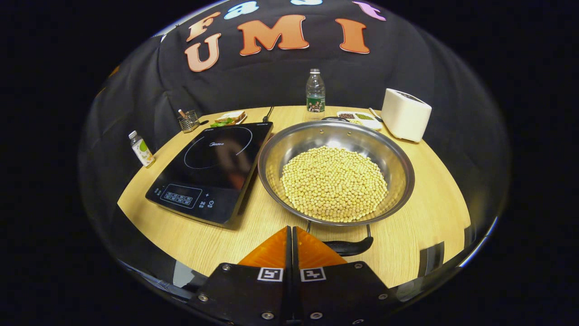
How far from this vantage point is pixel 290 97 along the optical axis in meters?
0.663

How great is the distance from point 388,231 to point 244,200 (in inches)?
9.21

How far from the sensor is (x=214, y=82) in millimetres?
592

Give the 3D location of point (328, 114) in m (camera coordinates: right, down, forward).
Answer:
(0.151, -0.230, 0.522)

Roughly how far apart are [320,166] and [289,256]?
19.4 cm

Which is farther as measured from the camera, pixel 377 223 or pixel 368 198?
pixel 368 198

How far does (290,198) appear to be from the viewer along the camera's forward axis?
0.710ft

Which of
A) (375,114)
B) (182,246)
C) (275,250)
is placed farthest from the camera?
(375,114)

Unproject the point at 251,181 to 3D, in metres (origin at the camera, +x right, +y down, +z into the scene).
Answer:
(-0.072, 0.031, 0.265)

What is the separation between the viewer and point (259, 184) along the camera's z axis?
10.24 inches

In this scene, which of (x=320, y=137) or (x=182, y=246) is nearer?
(x=182, y=246)

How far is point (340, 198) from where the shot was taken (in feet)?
0.676

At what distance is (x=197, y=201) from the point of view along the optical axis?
17.5 centimetres

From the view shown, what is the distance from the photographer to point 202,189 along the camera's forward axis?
19.4 cm

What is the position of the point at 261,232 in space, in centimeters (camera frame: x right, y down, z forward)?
(-4.0, 10.6, 18.3)

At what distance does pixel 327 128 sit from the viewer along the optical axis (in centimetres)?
28.4

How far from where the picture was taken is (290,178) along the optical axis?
0.804 feet

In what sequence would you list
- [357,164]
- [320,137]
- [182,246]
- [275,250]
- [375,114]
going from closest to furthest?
[275,250] < [182,246] < [357,164] < [320,137] < [375,114]

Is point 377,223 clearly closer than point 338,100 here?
Yes

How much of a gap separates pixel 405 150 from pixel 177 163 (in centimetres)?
57.6

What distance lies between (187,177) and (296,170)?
20.2 centimetres

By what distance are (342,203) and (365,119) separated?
419 mm

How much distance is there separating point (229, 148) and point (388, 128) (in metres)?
0.466
